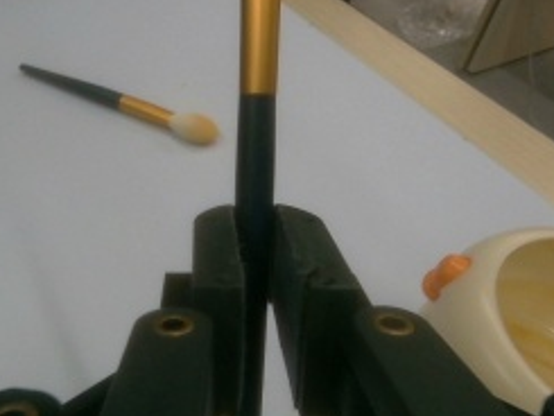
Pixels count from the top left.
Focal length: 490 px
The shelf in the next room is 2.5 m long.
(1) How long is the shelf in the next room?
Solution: 2.5 m long
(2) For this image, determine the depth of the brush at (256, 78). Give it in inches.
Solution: 3.4
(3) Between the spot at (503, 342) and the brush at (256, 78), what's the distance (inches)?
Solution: 5.1
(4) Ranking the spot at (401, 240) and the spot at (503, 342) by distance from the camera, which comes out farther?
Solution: spot at (401, 240)
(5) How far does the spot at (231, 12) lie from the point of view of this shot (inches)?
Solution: 19.7
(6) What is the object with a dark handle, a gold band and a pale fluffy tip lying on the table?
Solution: It is a makeup brush.
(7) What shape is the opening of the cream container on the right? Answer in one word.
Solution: Round
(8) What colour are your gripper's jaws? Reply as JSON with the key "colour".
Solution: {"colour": "black"}
